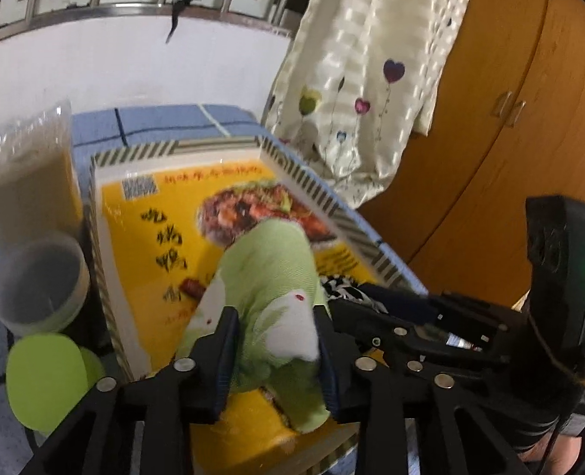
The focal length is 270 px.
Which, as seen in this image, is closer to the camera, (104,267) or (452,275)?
(104,267)

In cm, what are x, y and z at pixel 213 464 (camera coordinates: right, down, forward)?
(-4.3, 13.2, 10.7)

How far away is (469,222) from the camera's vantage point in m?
0.74

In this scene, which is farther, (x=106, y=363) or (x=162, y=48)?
(x=162, y=48)

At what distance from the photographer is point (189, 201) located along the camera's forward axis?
0.25 metres

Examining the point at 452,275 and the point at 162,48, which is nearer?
the point at 162,48

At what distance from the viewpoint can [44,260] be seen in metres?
0.10

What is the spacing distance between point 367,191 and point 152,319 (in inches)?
26.71

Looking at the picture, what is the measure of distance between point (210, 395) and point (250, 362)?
0.109 feet

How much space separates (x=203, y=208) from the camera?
9.90 inches

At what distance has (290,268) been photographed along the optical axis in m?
0.12

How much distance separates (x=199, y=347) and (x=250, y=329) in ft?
0.08

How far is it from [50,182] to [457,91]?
983 millimetres

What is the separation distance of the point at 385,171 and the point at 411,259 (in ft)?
1.41

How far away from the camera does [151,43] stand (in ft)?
1.21

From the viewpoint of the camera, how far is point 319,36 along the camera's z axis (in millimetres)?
491

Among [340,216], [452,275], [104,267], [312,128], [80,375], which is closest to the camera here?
[80,375]

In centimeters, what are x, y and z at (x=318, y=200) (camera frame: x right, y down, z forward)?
(2.9, -4.1, 29.8)

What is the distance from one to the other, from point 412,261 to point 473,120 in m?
0.57

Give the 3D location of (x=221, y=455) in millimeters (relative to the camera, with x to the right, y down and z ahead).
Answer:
(-39, 128, 112)

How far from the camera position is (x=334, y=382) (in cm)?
7.1

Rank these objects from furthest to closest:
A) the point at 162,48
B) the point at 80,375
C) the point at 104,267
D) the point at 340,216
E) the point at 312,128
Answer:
1. the point at 312,128
2. the point at 162,48
3. the point at 340,216
4. the point at 104,267
5. the point at 80,375

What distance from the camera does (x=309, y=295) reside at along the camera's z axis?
113 millimetres
